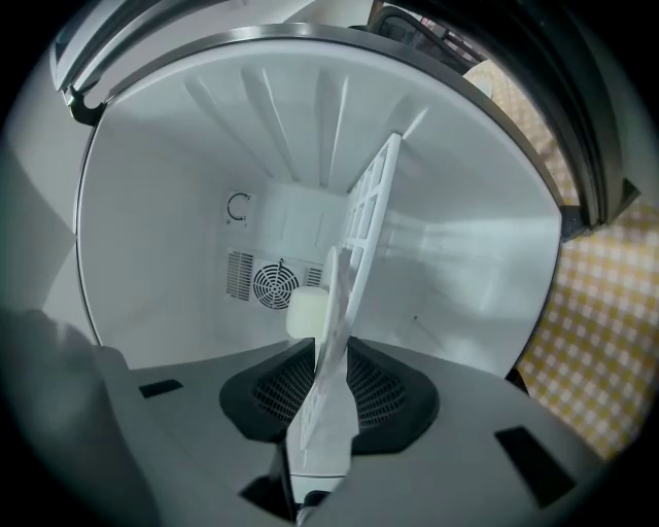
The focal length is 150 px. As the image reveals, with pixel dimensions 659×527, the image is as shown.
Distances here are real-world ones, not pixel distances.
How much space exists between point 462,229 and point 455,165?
14.2 centimetres

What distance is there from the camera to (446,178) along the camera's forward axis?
101mm

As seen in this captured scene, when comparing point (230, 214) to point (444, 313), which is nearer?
point (444, 313)

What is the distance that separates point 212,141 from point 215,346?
1.180ft

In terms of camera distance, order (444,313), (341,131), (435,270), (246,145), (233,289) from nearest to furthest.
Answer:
(341,131)
(246,145)
(444,313)
(435,270)
(233,289)

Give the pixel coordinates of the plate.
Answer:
(332, 306)

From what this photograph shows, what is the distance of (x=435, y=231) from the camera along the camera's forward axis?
0.24 m

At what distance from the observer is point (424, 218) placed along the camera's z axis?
0.23 m

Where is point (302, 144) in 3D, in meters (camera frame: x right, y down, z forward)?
(-0.023, -0.099, 0.110)

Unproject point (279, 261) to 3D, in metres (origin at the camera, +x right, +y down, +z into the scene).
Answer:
(-0.083, -0.004, 0.251)

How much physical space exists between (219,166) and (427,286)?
372 millimetres

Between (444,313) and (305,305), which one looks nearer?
(305,305)

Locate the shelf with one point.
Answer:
(371,205)

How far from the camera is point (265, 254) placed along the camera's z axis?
0.25m

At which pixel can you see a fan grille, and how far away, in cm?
(277, 283), 25.5 cm

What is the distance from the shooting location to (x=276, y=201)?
23.3 cm

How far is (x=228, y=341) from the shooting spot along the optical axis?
280 millimetres

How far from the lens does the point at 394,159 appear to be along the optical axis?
7.6 centimetres

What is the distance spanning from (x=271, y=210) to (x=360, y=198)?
0.16 meters

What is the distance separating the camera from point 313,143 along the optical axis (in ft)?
0.35
